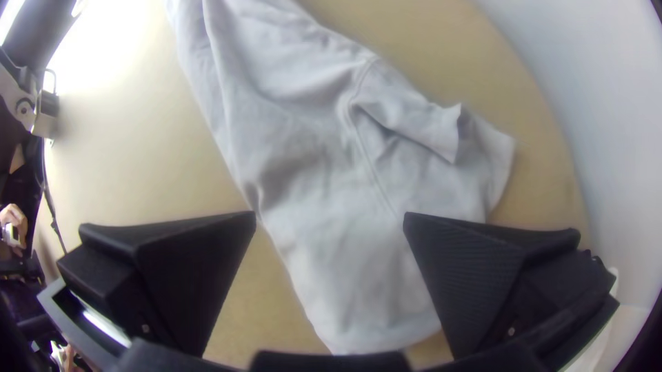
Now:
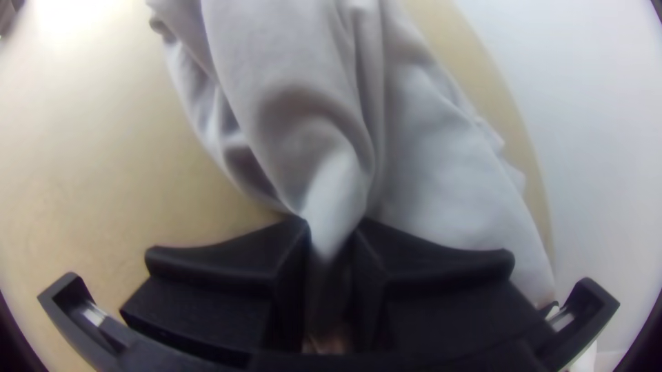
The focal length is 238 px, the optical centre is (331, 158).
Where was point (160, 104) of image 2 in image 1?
[234, 179]
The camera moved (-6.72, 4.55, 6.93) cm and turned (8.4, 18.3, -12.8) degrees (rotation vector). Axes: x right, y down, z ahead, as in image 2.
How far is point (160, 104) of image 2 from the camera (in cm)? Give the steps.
In image 1: (234, 179)
Lens distortion: too large to triangulate
Depth by eye ≈ 9.0 cm
